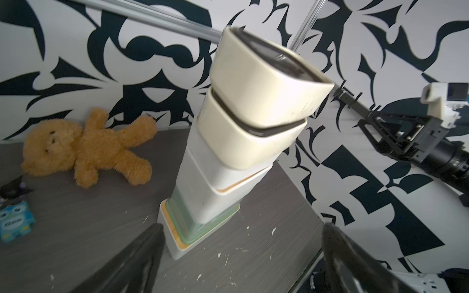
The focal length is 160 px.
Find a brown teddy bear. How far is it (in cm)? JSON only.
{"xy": [61, 147], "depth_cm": 41.8}
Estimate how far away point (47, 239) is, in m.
0.373
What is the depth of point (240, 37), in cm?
18.5
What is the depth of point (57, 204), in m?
0.417
